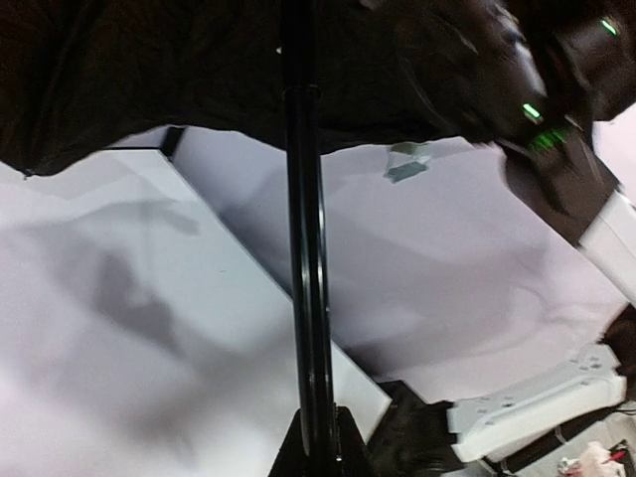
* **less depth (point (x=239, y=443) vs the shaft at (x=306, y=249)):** the shaft at (x=306, y=249)
